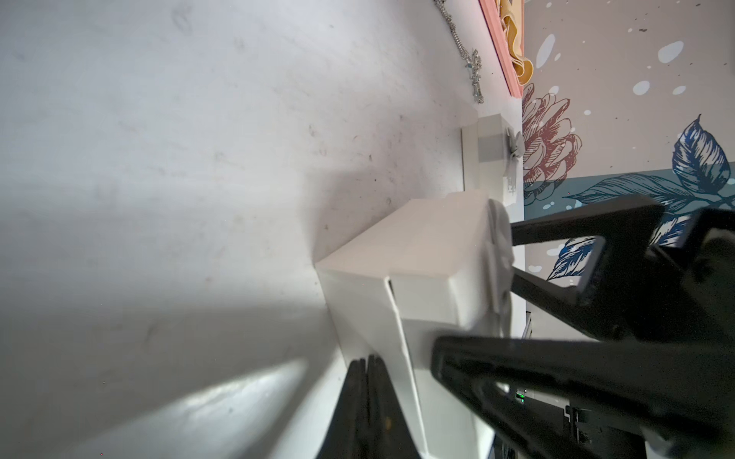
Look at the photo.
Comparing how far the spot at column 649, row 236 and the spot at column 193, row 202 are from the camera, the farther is the spot at column 649, row 236.
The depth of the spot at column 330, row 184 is 102 millimetres.
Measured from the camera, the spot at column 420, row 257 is 80 millimetres away.
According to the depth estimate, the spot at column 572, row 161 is 577 millimetres from the camera.
